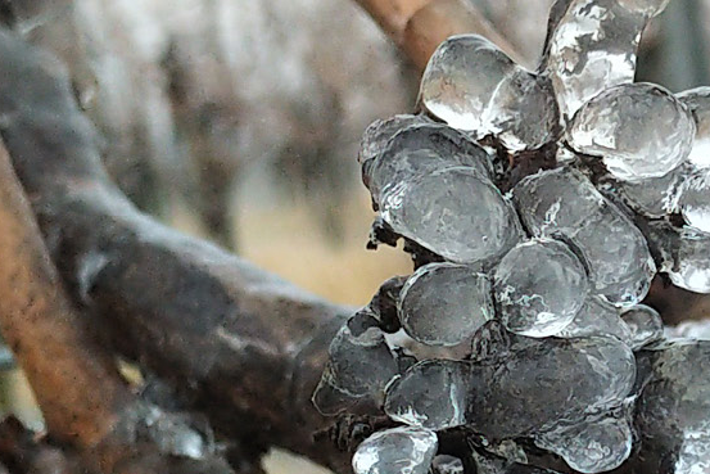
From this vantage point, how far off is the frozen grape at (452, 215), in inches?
About 7.1 inches from the camera.

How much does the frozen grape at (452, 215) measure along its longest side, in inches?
Roughly 0.6 inches.

